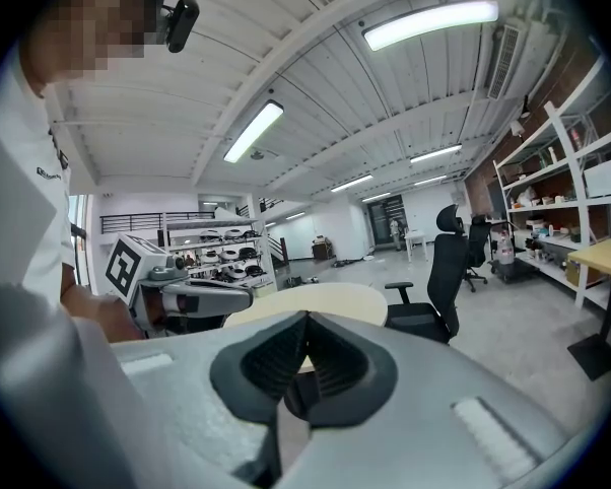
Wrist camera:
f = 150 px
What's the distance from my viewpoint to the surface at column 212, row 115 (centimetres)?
Roughly 130.0 centimetres.

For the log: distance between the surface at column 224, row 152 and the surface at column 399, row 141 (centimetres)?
Roughly 330.8 centimetres.

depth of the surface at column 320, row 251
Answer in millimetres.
Roughly 5504 millimetres.

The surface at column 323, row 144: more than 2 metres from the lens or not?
Yes.

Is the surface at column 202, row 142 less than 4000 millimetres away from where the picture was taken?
Yes.

